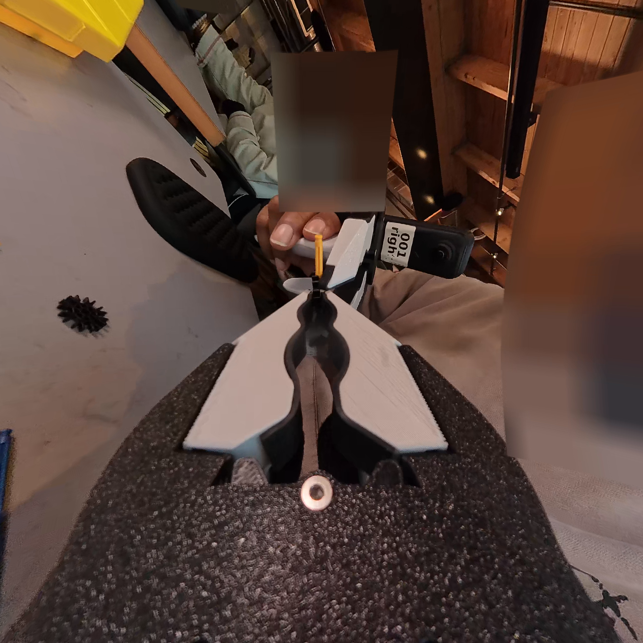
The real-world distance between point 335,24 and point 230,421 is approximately 706.0 cm.
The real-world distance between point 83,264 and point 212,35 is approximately 124.0 cm.
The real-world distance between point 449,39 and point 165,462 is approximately 496.4 cm.
